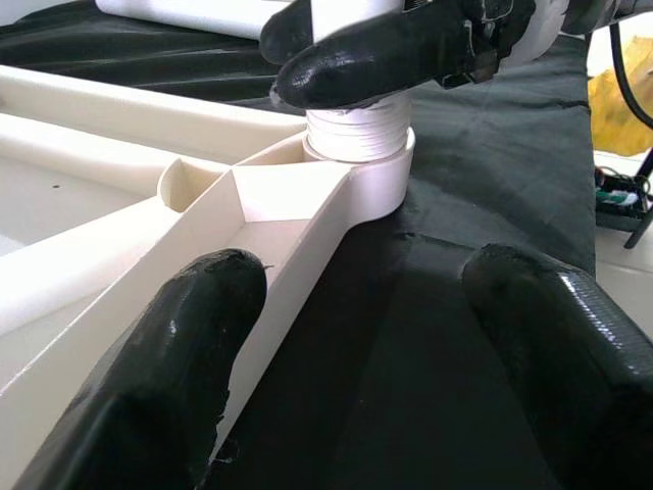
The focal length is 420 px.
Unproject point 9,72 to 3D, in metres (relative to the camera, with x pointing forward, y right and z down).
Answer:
(0.265, -0.207, -0.111)

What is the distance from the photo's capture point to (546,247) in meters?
0.19

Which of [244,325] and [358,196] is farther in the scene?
[358,196]

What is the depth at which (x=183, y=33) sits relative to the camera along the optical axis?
39.5 centimetres

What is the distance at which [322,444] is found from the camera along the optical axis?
0.430 feet

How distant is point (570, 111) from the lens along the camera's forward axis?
0.949ft

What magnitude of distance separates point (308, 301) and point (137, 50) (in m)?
0.33

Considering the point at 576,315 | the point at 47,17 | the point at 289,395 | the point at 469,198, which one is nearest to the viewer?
the point at 576,315

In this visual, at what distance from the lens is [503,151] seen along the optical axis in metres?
0.26

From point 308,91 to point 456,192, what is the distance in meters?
0.12

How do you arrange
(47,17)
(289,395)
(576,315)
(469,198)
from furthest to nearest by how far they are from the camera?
(47,17)
(469,198)
(289,395)
(576,315)

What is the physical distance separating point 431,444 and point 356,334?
0.05 metres

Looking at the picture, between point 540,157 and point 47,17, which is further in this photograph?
point 47,17

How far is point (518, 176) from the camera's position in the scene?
236mm

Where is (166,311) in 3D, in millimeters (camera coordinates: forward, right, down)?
(68, -27, 11)

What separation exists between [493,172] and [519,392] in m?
0.19

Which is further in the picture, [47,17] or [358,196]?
[47,17]

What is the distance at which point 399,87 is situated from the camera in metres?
0.14

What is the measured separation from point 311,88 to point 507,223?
12.9 cm

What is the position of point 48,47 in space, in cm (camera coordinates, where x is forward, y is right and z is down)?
(38.7, -26.7, -18.7)

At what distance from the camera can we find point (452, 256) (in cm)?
19.4

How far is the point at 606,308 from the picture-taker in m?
0.06

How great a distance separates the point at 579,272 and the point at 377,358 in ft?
0.32
